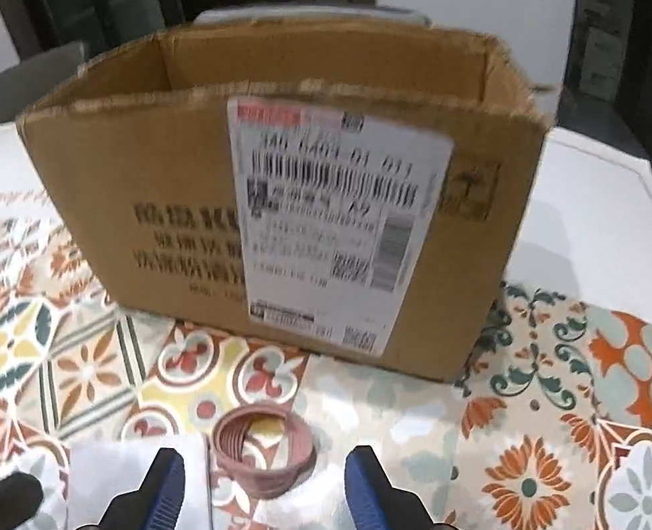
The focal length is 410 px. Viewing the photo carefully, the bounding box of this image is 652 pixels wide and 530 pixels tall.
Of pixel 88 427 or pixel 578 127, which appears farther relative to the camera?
pixel 578 127

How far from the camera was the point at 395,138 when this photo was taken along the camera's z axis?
123 mm

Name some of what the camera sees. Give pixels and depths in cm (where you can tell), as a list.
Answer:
- box (158, 204): 17.2 cm
- label (324, 210): 15.2 cm
- tile-patterned cloth (644, 490)

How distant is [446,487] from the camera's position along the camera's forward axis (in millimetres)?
175

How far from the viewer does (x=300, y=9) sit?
1.638 ft

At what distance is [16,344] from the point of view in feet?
0.79

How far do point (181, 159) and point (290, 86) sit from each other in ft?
0.18

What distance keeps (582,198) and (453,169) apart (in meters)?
0.31

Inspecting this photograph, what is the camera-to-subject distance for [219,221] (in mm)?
170

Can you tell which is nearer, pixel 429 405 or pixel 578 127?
pixel 429 405

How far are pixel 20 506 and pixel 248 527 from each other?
4.48 inches

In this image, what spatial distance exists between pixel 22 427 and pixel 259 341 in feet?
0.55

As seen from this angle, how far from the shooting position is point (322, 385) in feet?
0.71

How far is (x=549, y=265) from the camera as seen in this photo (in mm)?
281

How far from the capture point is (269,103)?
12.5 centimetres

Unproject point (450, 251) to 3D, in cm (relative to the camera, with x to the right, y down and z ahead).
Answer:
(4.6, -0.6, 14.8)

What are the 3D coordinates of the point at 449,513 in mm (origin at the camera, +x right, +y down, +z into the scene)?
(65, 114, 166)

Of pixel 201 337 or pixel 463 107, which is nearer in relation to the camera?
pixel 463 107
